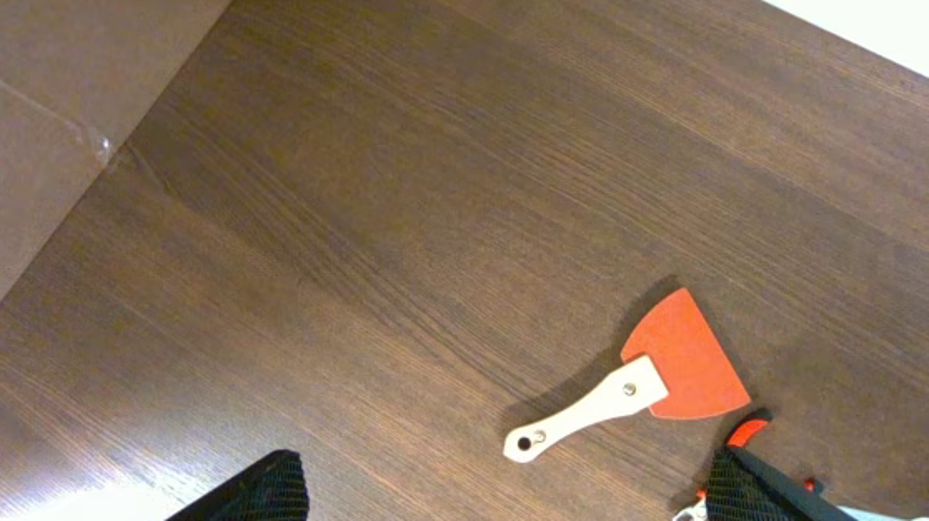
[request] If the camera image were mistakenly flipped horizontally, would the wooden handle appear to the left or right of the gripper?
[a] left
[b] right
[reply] [a] left
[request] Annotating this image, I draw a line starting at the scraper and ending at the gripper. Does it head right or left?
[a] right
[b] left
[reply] [b] left
